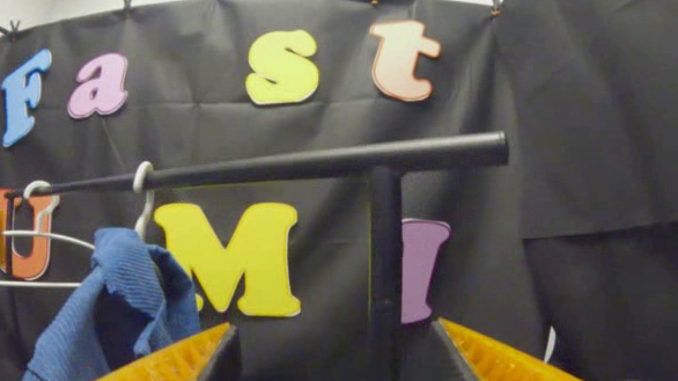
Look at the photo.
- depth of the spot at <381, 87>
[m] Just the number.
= 0.846
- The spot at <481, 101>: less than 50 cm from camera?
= No
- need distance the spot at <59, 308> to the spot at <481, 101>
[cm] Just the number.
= 122.9
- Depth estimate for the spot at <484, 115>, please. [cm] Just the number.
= 86.6
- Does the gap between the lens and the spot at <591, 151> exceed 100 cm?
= No
